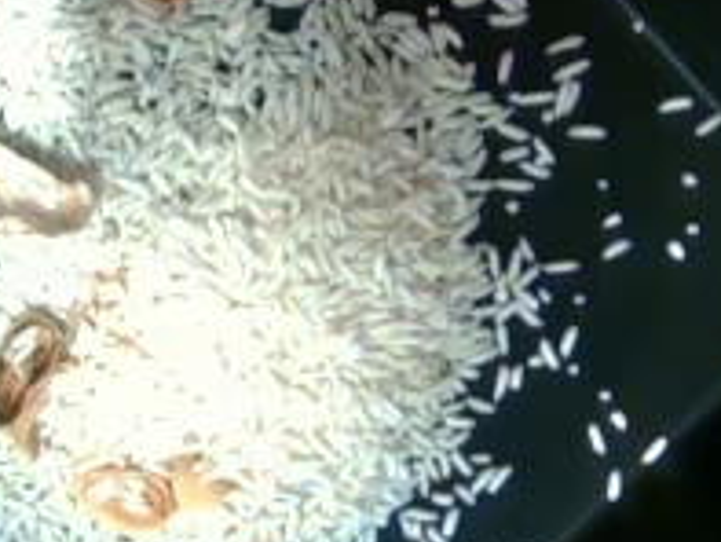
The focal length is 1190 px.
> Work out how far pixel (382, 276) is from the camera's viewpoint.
9.0 inches.
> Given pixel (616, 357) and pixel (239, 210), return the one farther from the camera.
Pixel (616, 357).
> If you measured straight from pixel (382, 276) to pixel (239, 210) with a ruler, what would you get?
1.2 inches.
